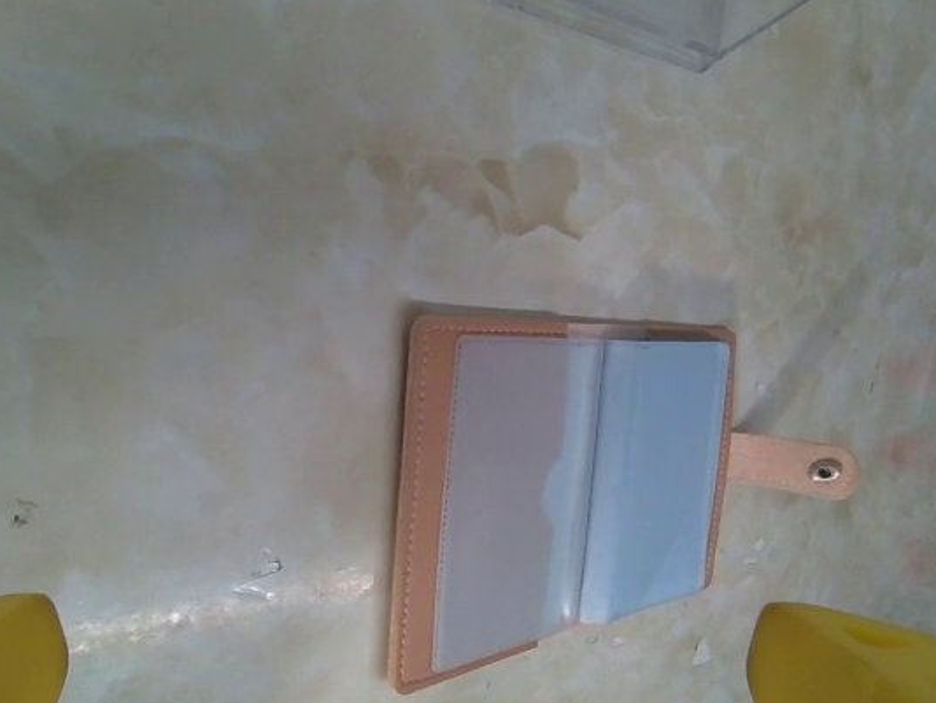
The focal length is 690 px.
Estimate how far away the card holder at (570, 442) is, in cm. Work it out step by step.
Actual size ~ 9.8 cm
Edge pixels: (557, 629), (570, 323)
Apparent size = sqrt((570 - 557)**2 + (629 - 323)**2) = 306 px
Distance = focal length * actual size / apparent size = 690 * 9.8 / 306 = 22.1 cm
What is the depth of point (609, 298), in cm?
22.7
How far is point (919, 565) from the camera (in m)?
0.441
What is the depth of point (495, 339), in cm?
19.0
